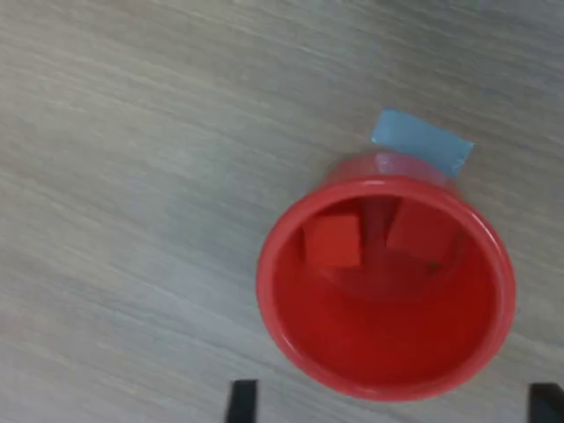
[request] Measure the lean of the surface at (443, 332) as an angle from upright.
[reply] 3°.
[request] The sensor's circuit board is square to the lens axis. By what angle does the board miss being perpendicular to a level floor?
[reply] 66°.
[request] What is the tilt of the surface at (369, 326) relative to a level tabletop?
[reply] 89°.
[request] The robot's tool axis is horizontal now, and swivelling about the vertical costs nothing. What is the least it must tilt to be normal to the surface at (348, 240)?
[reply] 82°.
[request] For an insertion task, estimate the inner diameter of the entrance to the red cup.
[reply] 8.5 cm.
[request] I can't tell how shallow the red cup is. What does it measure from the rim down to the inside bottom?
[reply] 7.1 cm.
